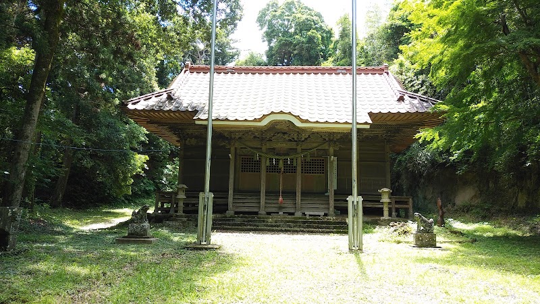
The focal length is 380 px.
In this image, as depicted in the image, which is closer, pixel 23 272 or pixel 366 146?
pixel 23 272

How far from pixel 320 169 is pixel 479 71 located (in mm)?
6135

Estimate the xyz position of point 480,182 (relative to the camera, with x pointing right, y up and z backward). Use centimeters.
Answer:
(849, -124, -1538)

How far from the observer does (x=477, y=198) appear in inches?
606

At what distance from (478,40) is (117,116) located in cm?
1427

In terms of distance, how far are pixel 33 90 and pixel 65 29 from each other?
3.06 metres

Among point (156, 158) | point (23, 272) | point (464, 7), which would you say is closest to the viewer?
point (23, 272)

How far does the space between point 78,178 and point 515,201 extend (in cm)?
1933

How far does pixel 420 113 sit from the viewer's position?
11281 mm

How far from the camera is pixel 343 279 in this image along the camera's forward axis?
4.61 metres

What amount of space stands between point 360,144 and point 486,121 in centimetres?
544

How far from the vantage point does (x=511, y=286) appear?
4367 millimetres

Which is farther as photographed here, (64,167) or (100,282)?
(64,167)

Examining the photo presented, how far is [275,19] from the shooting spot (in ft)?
119

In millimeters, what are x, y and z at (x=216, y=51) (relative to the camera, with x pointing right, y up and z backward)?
(-4829, 9082, -34281)

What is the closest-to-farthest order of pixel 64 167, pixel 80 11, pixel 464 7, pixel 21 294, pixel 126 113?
pixel 21 294 < pixel 464 7 < pixel 80 11 < pixel 126 113 < pixel 64 167

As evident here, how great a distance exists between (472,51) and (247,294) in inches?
241

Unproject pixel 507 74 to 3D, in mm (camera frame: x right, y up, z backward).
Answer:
(5377, 1752, -8633)

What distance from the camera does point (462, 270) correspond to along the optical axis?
5.20m

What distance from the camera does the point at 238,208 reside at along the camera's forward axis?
12117mm

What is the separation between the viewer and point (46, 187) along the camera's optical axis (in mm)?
17875

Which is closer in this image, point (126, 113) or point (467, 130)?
point (467, 130)

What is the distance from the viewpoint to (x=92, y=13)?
387 inches
